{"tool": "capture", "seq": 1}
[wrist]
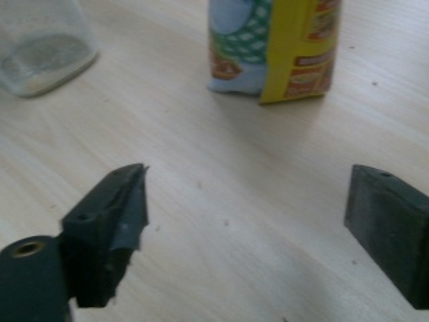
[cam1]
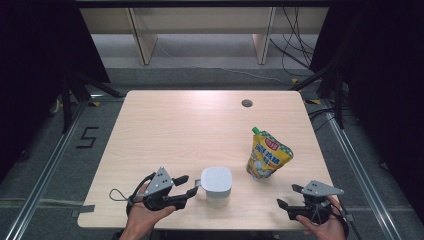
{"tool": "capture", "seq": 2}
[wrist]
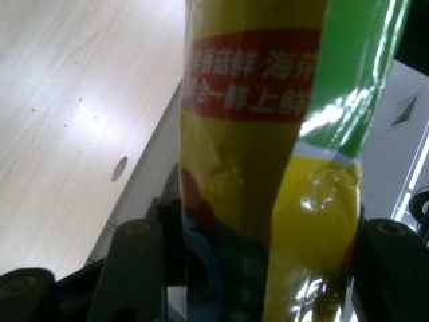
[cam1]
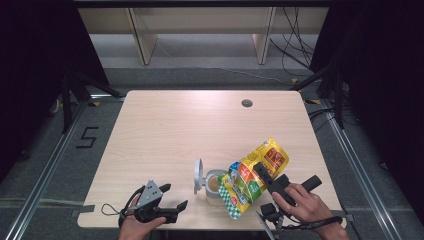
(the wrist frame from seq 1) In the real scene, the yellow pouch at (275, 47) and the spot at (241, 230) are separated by 9 centimetres, point to point.
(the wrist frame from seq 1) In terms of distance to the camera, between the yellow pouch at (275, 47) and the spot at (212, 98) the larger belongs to the spot at (212, 98).
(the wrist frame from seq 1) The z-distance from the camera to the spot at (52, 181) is 16 centimetres.
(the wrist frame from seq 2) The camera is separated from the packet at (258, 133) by 6 centimetres.
